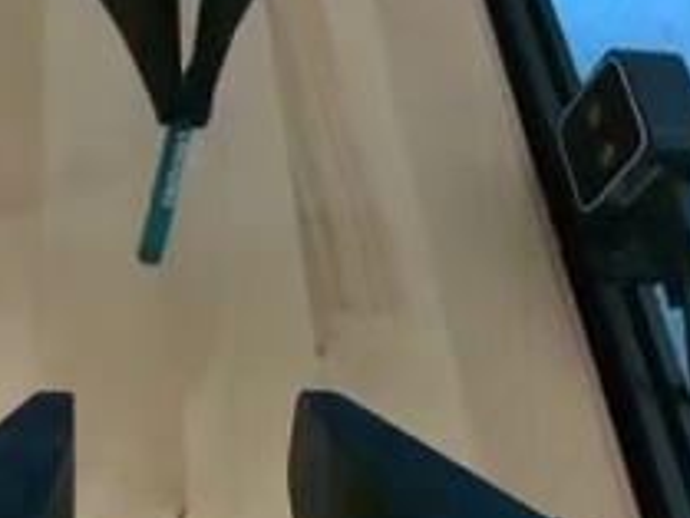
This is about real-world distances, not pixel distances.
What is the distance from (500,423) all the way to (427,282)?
0.188 ft

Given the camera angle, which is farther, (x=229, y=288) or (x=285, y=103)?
(x=285, y=103)

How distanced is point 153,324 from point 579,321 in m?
0.152

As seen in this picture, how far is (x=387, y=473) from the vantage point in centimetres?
8.6

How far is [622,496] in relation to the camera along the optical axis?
37.0 cm

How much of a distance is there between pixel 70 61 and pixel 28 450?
362 mm

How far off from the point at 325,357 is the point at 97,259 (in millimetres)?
87

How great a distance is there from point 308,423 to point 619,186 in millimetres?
316

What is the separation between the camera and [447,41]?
1.556 ft

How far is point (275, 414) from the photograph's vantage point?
356mm

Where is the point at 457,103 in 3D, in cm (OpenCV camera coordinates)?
(4.2, -6.3, 45.5)

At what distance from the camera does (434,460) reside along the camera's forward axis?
9.1 cm

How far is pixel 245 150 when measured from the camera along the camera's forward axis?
0.417m

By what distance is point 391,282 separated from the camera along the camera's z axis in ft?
1.301

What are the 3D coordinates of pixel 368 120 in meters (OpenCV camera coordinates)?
(0.007, -0.055, 0.440)

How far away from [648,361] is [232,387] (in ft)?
0.470

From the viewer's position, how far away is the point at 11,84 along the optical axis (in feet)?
1.347

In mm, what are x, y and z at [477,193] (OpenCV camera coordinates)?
(47, -25, 430)

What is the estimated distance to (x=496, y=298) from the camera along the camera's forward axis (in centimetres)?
40.4
